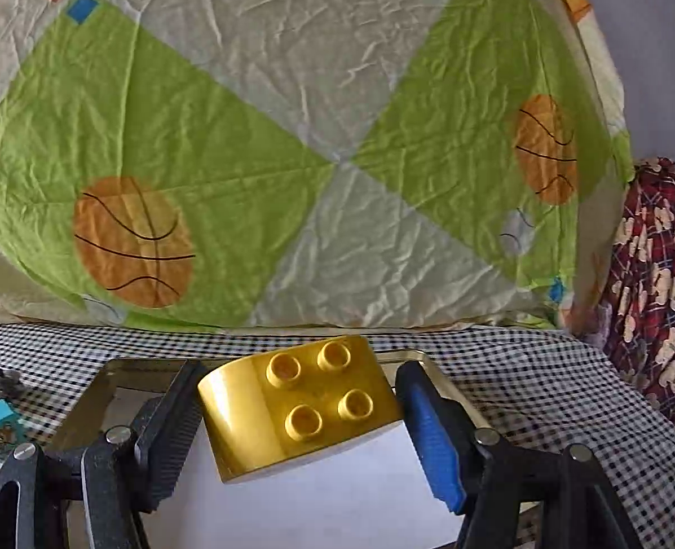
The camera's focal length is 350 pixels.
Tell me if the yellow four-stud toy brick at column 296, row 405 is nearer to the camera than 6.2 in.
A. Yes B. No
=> A. Yes
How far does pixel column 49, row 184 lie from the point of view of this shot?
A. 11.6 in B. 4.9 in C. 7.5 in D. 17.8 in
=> A. 11.6 in
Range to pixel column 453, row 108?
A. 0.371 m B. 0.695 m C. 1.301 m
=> A. 0.371 m
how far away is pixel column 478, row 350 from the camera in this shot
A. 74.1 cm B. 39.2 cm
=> B. 39.2 cm
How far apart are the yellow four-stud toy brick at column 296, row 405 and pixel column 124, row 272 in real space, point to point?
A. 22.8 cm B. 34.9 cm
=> B. 34.9 cm
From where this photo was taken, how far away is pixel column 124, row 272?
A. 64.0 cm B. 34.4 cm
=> B. 34.4 cm
